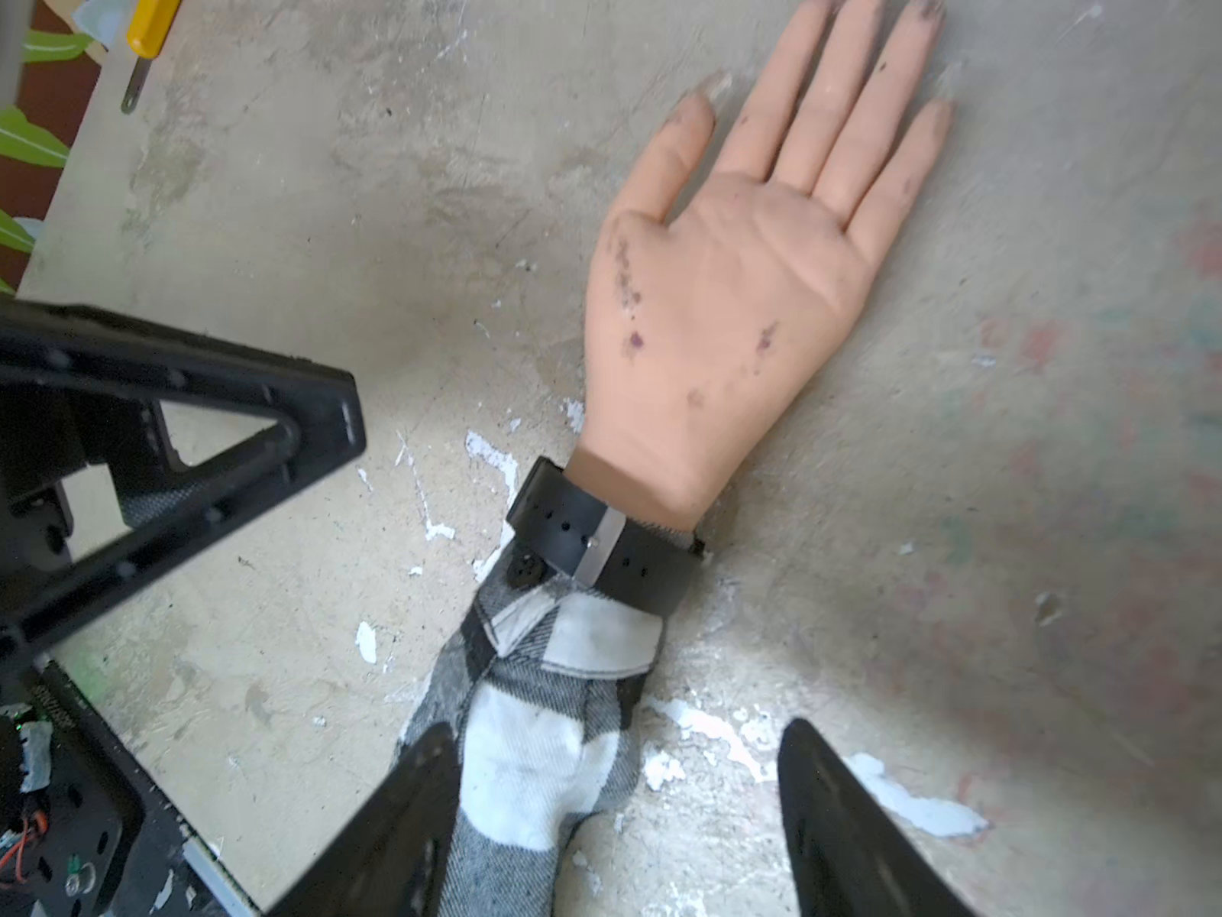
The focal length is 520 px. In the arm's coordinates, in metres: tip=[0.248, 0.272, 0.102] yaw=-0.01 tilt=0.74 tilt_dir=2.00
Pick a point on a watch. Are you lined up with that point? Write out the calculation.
Watch: pixel (609, 552)
Going straight down, the gripper lands at: (711, 664)
Offset right in the image: about -0.016 m
Offset up in the image: about 0.035 m
Image right, in the arm's axes = (cos(yaw), sin(yaw)) = (cos(-0.01), sin(-0.01)) = (1.000, -0.010)
Image up, in the arm's axes = (-sin(yaw), cos(yaw)) = (0.010, 1.000)
Move = offset right * image right + offset up * image up = -0.016 * (1.000, -0.010) + 0.035 * (0.010, 1.000) = (-0.016, 0.035) m
Goal = tip + move = (0.248, 0.272) + (-0.016, 0.035) = (0.232, 0.307) m
Distance to move = sqrt((-0.016)^2 + 0.035^2) = 0.038 m
Lined up (within 0.02 m)? 0.038 >= 0.02, so no
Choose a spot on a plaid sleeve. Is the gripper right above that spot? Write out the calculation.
Plaid sleeve: pixel (548, 657)
Going straight down, the gripper lands at: (711, 664)
Offset right in the image: about -0.035 m
Offset up in the image: about 0.008 m
Image right, in the arm's axes = (cos(yaw), sin(yaw)) = (cos(-0.01), sin(-0.01)) = (1.000, -0.010)
Image up, in the arm's axes = (-sin(yaw), cos(yaw)) = (0.010, 1.000)
Move = offset right * image right + offset up * image up = -0.035 * (1.000, -0.010) + 0.008 * (0.010, 1.000) = (-0.035, 0.008) m
Goal = tip + move = (0.248, 0.272) + (-0.035, 0.008) = (0.213, 0.280) m
Distance to move = sqrt((-0.035)^2 + 0.008^2) = 0.036 m
Lined up (within 0.02 m)? 0.036 >= 0.02, so no
